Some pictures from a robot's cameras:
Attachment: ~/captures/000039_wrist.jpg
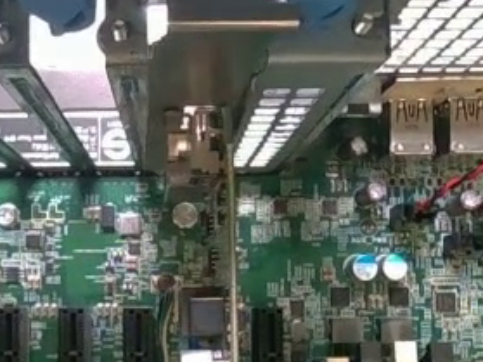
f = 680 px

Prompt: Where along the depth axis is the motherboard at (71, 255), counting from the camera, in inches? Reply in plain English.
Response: Roughly 8.6 in from the viewpoint.

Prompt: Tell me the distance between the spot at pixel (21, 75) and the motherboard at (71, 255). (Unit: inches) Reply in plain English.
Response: 4.2 in or so.

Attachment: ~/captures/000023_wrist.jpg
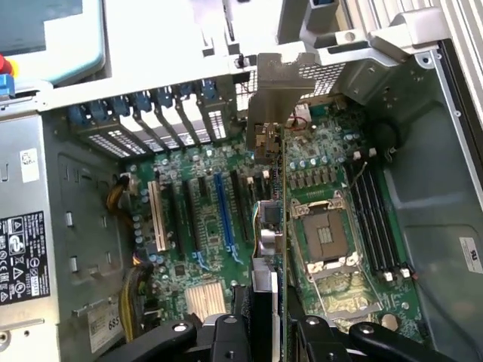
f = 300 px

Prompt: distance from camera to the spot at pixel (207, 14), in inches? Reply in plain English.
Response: It's about 17.1 in away.

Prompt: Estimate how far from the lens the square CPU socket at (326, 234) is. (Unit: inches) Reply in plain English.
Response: I'd estimate 14.4 in.

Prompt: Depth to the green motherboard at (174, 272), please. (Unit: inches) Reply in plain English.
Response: It's 14.2 in away.

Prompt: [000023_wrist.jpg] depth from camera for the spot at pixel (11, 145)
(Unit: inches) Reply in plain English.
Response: The spot at pixel (11, 145) sits about 9.3 in away.

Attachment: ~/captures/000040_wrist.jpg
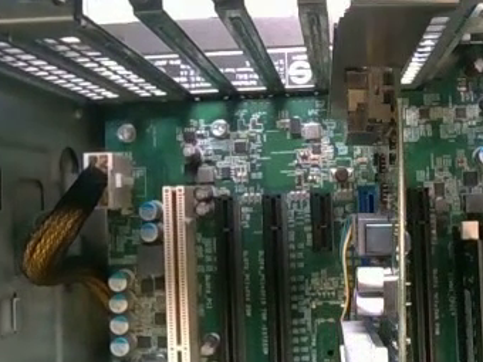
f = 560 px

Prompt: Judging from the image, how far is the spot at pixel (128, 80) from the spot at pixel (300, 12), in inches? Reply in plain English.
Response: Best guess: 3.6 in.

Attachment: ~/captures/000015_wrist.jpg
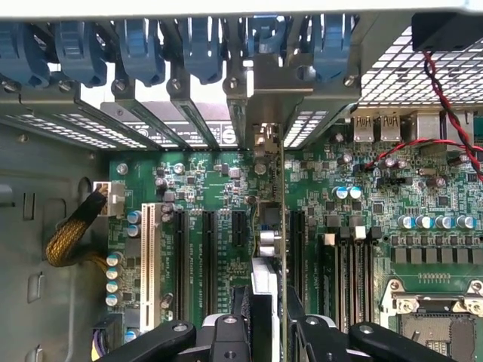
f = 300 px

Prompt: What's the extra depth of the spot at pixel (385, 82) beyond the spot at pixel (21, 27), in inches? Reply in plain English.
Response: The spot at pixel (385, 82) sits 2.0 in further back.

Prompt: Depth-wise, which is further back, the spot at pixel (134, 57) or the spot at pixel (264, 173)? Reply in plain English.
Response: The spot at pixel (264, 173), I'd say.

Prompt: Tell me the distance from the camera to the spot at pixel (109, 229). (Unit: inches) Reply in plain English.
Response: 8.4 in or so.

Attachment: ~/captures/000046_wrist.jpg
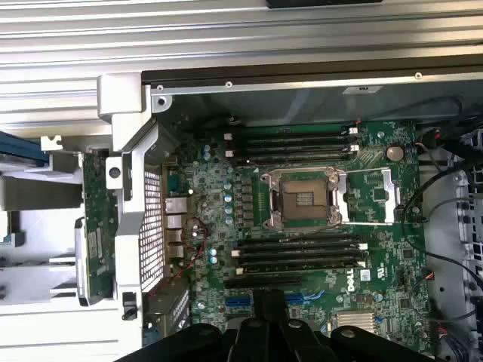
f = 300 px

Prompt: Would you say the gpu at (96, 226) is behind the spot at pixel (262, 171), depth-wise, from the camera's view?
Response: no

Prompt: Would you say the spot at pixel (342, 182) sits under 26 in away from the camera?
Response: yes

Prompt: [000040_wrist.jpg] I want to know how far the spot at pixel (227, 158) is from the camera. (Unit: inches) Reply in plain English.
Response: Approximately 9.8 in.

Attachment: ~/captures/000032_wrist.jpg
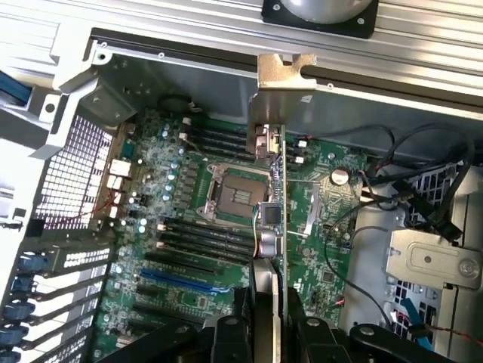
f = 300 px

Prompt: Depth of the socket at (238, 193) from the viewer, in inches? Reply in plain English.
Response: I'd say 14.6 in.

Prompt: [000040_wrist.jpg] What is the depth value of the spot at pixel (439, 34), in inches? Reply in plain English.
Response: Somewhere near 6.3 in.

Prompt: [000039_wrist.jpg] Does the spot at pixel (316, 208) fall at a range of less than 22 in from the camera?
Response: yes

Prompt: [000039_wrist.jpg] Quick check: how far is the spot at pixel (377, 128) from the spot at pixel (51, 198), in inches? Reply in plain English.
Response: Roughly 4.2 in.

